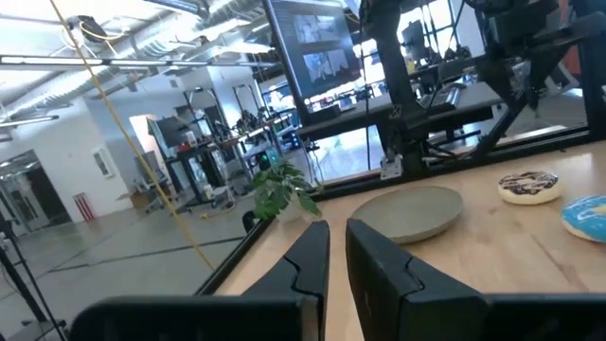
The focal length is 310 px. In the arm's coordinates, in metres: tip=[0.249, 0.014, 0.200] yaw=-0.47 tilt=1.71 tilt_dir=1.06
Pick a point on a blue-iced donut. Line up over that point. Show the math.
Blue-iced donut: at (583, 212)
Going straight down, the gripper lands: below the picture
Offset right in the picture ≈ 0.288 m
Offset up in the picture ≈ 0.250 m
Picture right, in the arm's axes = (cos(yaw), sin(yaw)) = (cos(-0.47), sin(-0.47)) = (0.892, -0.453)
Picture up, in the arm's axes = (-sin(yaw), cos(yaw)) = (0.453, 0.892)
Move = offset right · picture right + offset up · picture up = 0.288 · (0.892, -0.453) + 0.250 · (0.453, 0.892) = (0.370, 0.093) m
Target = tip + move = (0.249, 0.014) + (0.370, 0.093) = (0.619, 0.107) m
Distance to move = √(0.370² + 0.093²) = 0.382 m
Lined up to begin with (within 0.02 m)? 0.382 ≥ 0.02, so no
